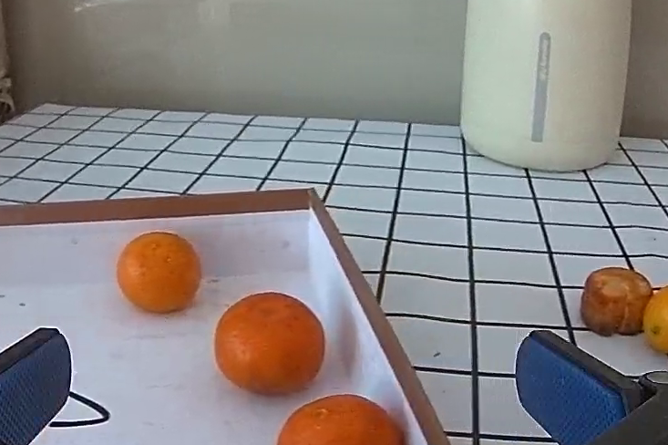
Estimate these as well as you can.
### If the camera rolled a full turn around its lens axis, which side of the image would the cream thermos jug be on, right or left?
right

### Which way should I slide the picture under the crop box to centre the cream thermos jug, right or left?
left

### Plotting raw top-origin pixel (x, y) centers on a standard y-up chart, which point sits nearer the chart's bottom, the smooth orange seen at <268, 337> or the cream thermos jug?
the cream thermos jug

